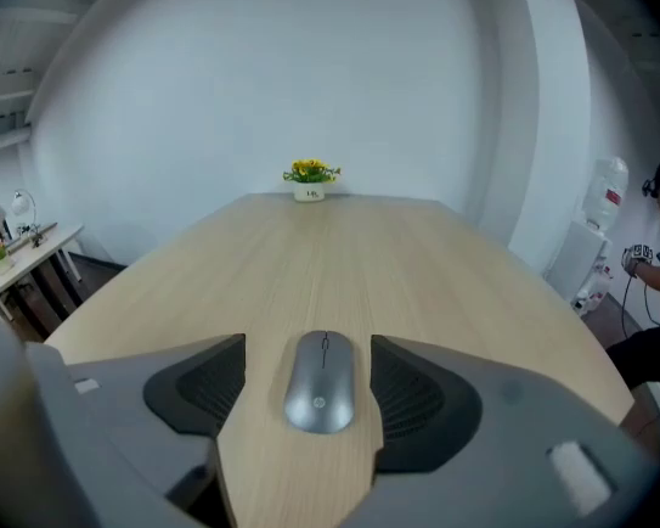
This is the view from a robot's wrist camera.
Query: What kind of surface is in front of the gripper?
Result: It is a table with a light wood-look top.
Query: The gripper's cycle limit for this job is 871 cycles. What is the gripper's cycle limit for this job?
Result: The cycle limit is 871 cycles.
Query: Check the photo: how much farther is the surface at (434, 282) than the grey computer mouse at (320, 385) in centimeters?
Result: 15.8 cm
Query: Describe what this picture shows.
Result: A gripper's two jaws are on either side of a computer mouse on a table, with a small potted plant at the far end and a plain wall behind it.
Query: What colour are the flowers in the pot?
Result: The flowers are yellow.
